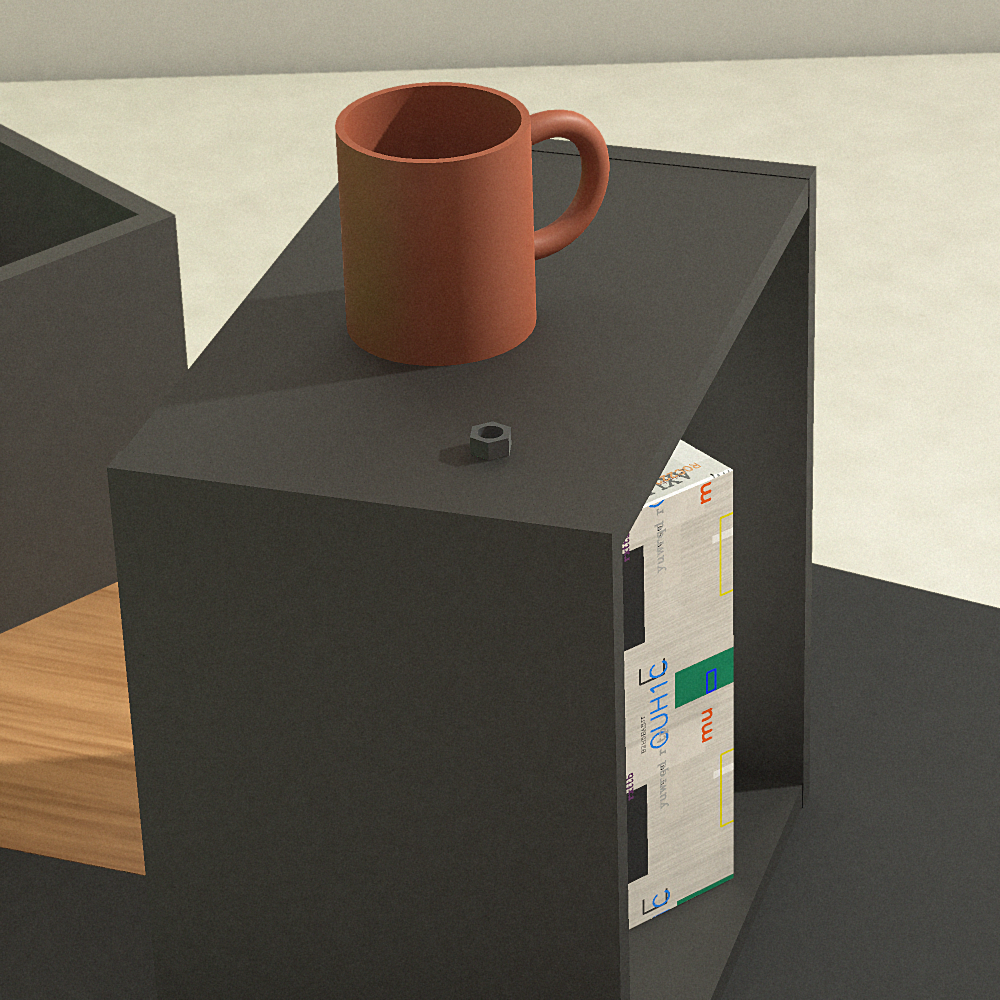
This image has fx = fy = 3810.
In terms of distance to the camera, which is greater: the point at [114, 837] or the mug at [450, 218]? The point at [114, 837]
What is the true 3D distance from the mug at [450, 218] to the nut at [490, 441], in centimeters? 8 cm
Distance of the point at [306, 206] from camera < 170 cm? No
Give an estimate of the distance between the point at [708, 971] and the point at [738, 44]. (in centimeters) 317 cm
